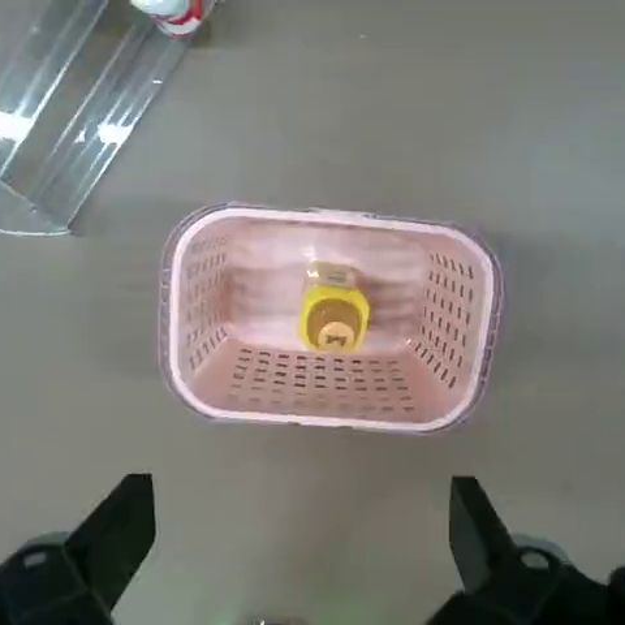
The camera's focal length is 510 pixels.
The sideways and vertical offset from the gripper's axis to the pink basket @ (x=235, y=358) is 10.9 cm left and 4.7 cm down.
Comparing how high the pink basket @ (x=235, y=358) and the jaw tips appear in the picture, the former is higher.
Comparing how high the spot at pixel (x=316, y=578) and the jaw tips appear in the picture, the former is lower.
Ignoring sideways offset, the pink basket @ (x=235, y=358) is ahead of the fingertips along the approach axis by 41.6 cm.
